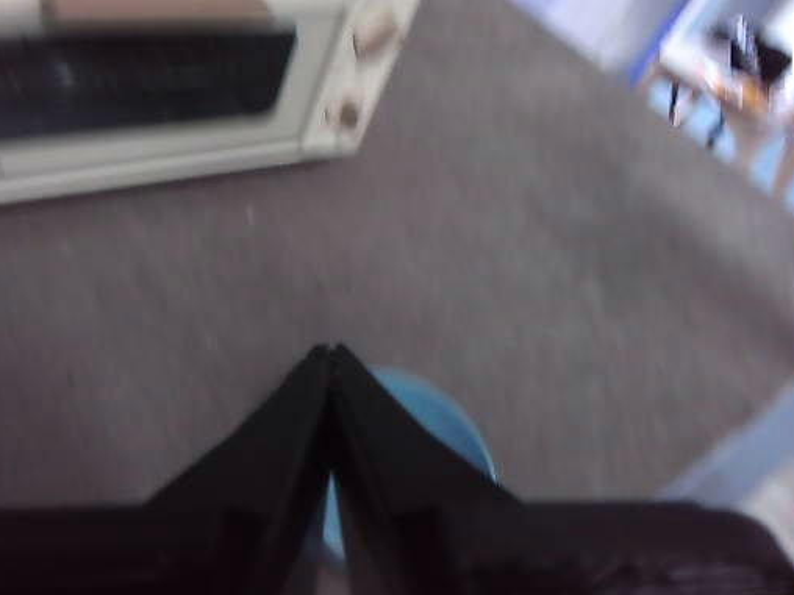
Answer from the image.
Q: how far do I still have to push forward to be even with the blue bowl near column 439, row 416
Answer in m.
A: 0.260 meters
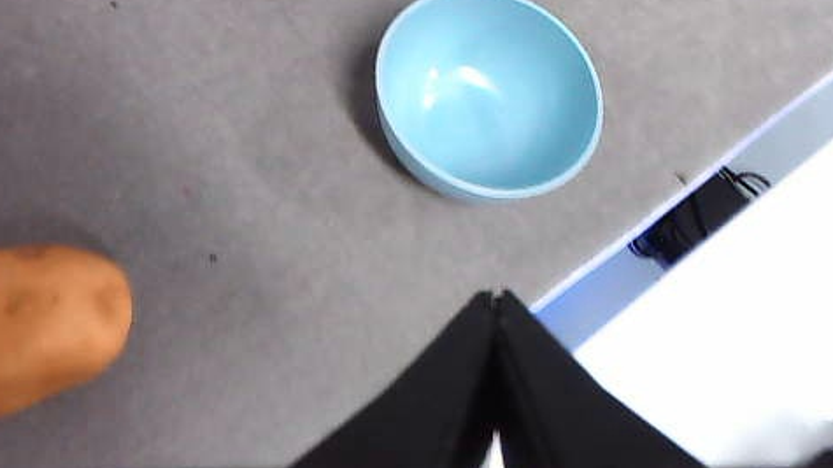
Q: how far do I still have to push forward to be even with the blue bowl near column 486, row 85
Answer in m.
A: 0.334 meters
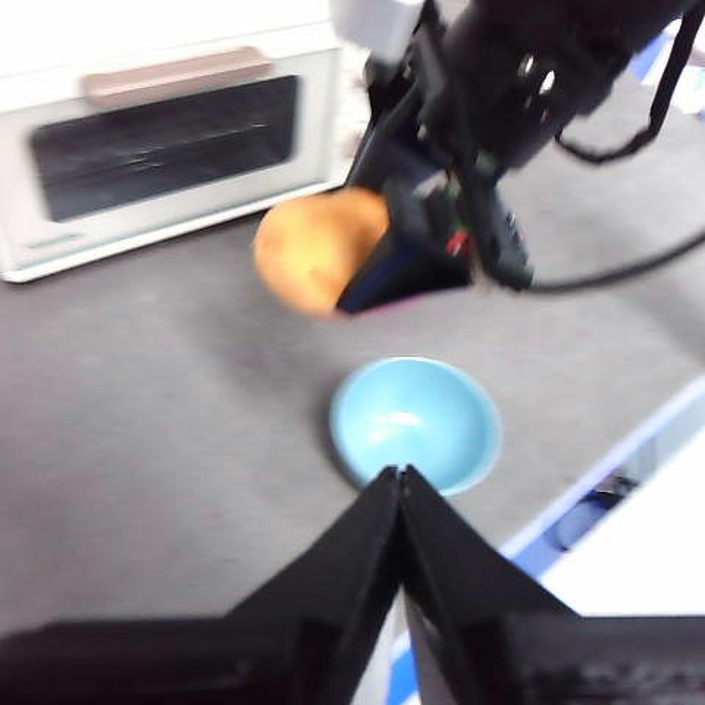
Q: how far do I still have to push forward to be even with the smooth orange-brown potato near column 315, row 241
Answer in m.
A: 0.237 meters
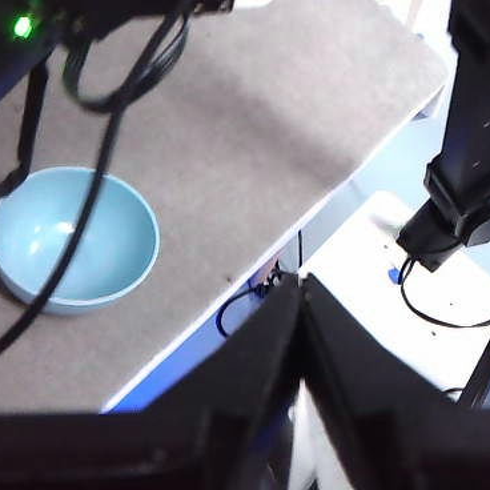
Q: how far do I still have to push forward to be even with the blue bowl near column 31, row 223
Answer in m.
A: 0.326 meters
